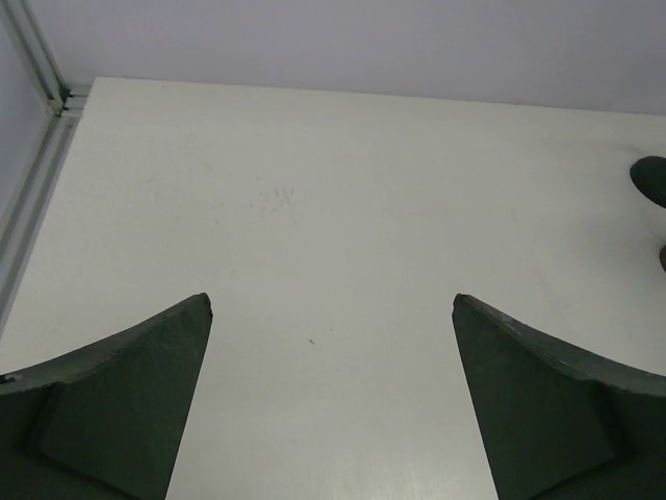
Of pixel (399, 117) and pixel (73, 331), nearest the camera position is pixel (73, 331).
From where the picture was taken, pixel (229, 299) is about 431 millimeters away.
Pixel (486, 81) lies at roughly 677 millimeters from the camera.
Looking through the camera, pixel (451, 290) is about 479 millimeters away.
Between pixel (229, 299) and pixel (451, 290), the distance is 252 millimeters.
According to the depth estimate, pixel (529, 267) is 515 millimeters from the camera.
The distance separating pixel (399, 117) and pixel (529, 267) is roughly 307 millimeters.
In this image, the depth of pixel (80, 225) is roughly 457 millimeters.
